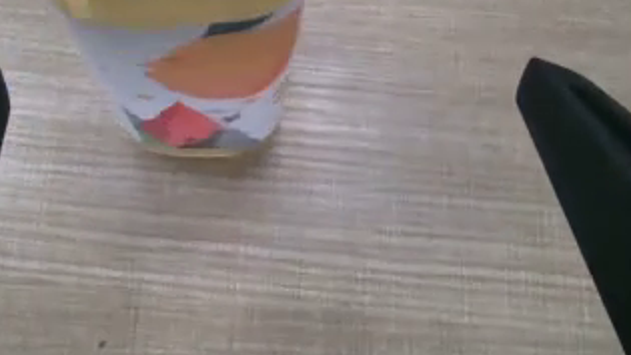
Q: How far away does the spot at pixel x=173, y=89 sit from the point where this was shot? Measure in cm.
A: 16.8 cm
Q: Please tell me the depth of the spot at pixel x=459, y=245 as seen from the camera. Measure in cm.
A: 25.4 cm
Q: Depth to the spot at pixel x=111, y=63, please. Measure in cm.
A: 15.6 cm
